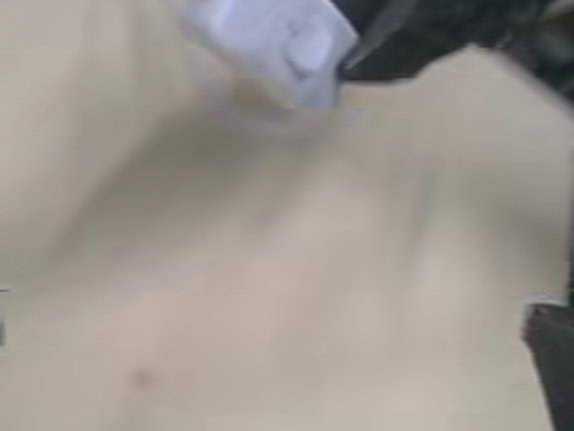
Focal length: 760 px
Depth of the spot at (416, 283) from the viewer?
354 mm
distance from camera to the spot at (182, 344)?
251 mm
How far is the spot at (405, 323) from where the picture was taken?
328 mm
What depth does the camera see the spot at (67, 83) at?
314 mm
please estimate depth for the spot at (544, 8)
252 mm
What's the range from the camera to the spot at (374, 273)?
340 mm
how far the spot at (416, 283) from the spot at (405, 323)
31 mm
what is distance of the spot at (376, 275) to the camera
339 mm
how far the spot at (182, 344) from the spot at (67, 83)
131 mm
